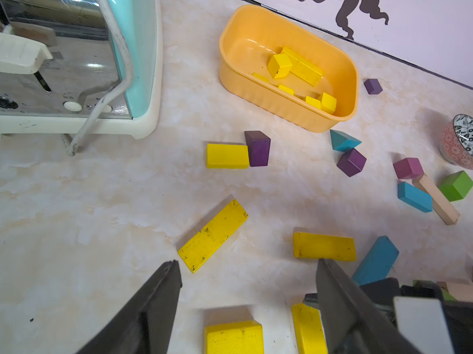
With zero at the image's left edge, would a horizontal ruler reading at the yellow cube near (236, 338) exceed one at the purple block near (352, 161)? no
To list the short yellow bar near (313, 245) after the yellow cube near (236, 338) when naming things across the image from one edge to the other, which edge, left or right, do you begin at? left
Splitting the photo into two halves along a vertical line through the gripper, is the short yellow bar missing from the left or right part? left
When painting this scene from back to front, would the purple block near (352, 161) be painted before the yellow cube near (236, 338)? yes
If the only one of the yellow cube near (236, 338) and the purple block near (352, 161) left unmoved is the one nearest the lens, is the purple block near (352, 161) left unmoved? no
